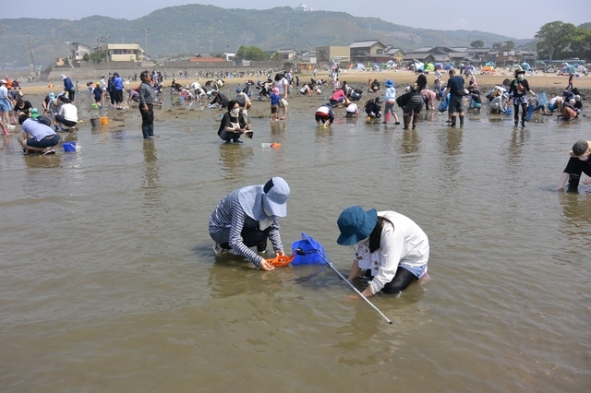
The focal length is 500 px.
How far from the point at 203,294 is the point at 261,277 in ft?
2.18

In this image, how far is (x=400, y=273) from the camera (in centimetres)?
478

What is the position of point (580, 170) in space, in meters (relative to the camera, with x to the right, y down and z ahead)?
(4.50, -0.42, 7.95)

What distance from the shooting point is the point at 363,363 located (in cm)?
378

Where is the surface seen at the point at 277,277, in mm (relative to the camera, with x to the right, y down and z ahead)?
(-188, 844, 5258)

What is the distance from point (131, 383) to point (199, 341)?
0.66 metres

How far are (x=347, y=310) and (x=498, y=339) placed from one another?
1.27 meters

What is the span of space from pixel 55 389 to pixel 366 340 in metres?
2.31

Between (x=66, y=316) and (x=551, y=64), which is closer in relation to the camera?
(x=66, y=316)

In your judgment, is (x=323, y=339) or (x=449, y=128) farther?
(x=449, y=128)

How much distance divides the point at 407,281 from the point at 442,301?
1.19ft

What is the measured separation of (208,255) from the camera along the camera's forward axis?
5871mm

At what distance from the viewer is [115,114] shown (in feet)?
71.9

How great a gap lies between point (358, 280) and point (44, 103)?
1957 centimetres

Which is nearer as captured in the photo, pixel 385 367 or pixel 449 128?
pixel 385 367

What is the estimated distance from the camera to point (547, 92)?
29.9 meters

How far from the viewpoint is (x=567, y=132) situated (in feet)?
47.8

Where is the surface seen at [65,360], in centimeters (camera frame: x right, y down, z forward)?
(-175, 124, 381)

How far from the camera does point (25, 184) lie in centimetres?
927

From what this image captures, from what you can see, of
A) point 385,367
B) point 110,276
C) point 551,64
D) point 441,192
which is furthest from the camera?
point 551,64

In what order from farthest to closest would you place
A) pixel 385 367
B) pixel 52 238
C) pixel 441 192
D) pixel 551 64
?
1. pixel 551 64
2. pixel 441 192
3. pixel 52 238
4. pixel 385 367

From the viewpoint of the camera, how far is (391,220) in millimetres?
4516

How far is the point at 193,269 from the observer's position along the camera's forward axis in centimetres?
547
